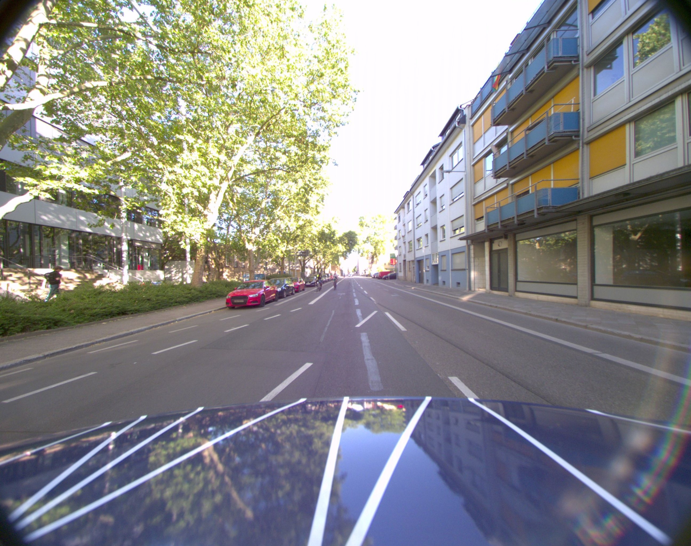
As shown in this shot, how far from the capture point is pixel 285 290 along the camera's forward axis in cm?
1750

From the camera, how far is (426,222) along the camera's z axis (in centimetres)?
2784

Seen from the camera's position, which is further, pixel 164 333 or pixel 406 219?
pixel 406 219

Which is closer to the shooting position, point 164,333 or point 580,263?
point 164,333

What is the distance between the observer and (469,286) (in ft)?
56.8

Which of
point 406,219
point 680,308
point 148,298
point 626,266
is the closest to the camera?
point 680,308

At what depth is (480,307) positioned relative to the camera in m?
11.7

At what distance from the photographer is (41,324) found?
686 cm

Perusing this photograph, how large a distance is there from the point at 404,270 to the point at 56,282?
121 ft

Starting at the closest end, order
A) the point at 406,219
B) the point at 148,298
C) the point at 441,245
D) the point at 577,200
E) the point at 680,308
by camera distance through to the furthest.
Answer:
the point at 680,308 → the point at 577,200 → the point at 148,298 → the point at 441,245 → the point at 406,219

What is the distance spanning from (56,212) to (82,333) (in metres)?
17.9

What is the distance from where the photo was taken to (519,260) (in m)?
12.8

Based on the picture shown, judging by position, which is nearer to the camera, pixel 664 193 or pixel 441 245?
pixel 664 193

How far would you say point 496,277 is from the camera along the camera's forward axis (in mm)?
14513

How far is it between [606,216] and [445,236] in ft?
50.4

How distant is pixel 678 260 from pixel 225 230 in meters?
44.6

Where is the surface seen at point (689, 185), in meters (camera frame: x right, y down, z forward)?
(8.44, -2.22, 5.98)

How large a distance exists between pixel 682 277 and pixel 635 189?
11.9 meters

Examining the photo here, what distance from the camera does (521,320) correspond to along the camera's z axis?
837 centimetres

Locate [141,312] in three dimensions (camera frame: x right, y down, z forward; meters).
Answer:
(-8.53, 1.52, 10.05)

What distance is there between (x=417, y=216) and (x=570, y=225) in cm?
2240

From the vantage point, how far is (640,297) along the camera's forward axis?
735cm

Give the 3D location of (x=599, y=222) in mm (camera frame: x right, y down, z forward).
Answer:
(8870, -1864, 8510)
